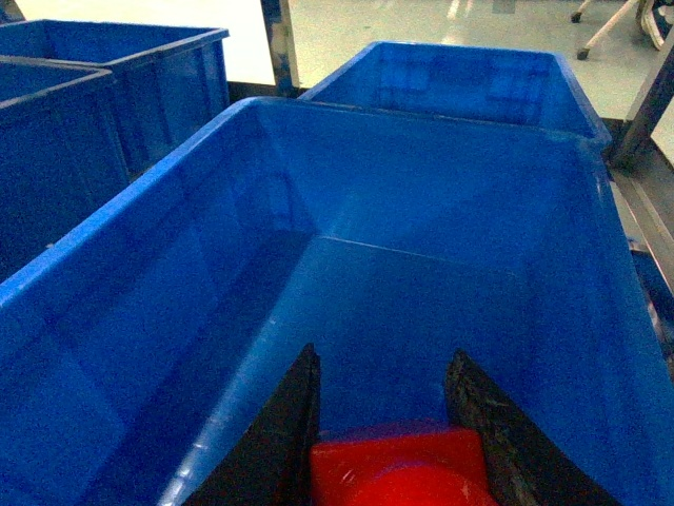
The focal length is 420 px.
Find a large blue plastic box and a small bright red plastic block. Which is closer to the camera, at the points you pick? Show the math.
Large blue plastic box: pixel (94, 263), depth ≈ 25.9 cm
Small bright red plastic block: pixel (395, 469), depth ≈ 7.0 cm
Depths: 7.0 < 25.9
Answer: small bright red plastic block
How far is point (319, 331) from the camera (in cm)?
41.0
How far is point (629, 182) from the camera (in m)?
0.720
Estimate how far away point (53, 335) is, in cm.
24.1
